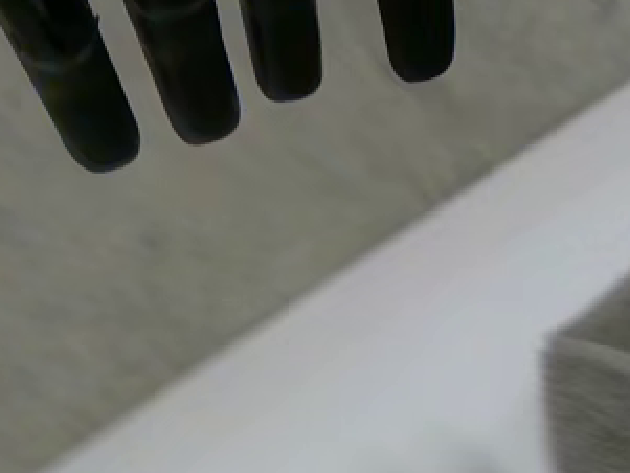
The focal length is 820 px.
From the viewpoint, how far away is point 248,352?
61.6 cm

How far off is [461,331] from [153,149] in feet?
0.93

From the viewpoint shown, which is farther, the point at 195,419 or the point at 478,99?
the point at 478,99

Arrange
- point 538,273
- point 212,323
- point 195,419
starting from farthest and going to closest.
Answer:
point 212,323 > point 195,419 > point 538,273

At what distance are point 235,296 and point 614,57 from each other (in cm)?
37.7

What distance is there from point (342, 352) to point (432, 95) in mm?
248

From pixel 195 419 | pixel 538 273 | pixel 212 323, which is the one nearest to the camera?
pixel 538 273

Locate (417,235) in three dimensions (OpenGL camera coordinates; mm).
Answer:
(80, 0, -637)

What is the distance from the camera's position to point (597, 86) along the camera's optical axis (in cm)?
69.2

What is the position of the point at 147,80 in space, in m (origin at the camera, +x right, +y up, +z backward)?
(-0.115, 0.108, -0.608)

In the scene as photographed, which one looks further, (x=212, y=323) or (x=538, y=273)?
(x=212, y=323)

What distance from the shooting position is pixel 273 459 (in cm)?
43.8

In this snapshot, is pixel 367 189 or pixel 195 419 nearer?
pixel 195 419

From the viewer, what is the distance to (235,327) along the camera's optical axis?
64.9 cm

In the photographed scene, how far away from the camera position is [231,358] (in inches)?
24.51

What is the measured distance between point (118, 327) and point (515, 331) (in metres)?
0.33

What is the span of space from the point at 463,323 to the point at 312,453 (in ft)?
0.36

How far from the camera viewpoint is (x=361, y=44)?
64.4 cm

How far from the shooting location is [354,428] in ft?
1.36

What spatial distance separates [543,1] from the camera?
0.67 m

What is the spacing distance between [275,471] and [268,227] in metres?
0.26

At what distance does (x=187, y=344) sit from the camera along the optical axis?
0.64m

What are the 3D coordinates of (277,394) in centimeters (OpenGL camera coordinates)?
(-2.3, -9.9, -51.2)
